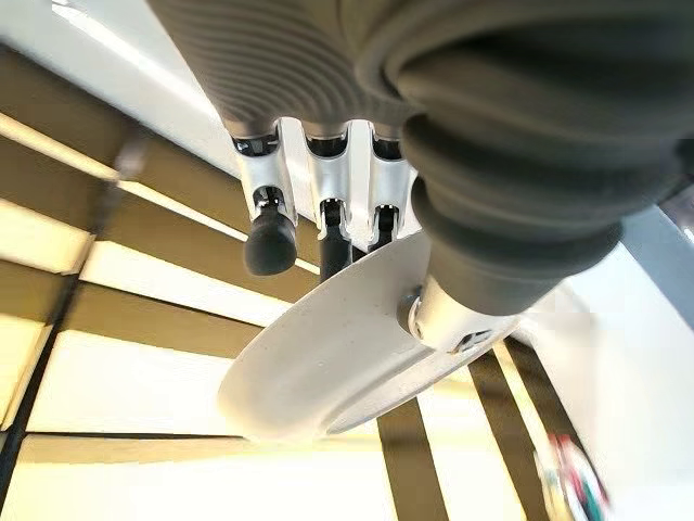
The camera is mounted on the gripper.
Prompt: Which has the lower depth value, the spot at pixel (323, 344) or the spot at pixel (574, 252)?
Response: The spot at pixel (574, 252).

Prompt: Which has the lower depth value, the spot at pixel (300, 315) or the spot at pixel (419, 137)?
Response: The spot at pixel (419, 137).

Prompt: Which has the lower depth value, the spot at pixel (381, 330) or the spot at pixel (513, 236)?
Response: The spot at pixel (513, 236).

